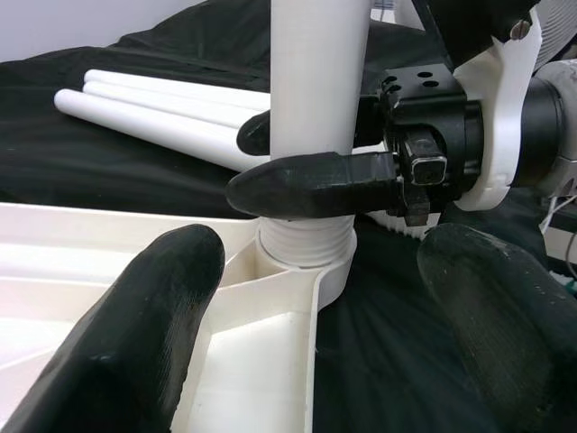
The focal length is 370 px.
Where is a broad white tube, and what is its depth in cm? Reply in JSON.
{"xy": [205, 140], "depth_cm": 31.2}
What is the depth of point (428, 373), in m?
0.187
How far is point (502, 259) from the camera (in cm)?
7.3
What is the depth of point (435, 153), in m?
0.129
